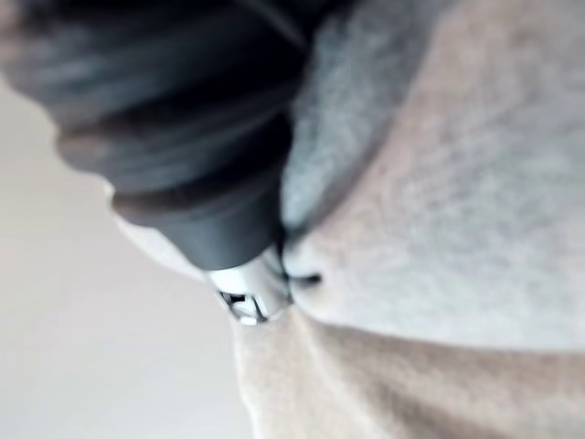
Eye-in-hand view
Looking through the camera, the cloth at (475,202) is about 5 centimetres away.
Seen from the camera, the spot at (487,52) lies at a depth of 5 centimetres.
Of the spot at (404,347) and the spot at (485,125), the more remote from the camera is the spot at (404,347).
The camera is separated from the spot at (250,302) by 9 centimetres.
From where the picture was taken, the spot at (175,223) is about 6 centimetres away.
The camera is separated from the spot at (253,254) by 8 centimetres.
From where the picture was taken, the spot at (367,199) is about 6 centimetres away.
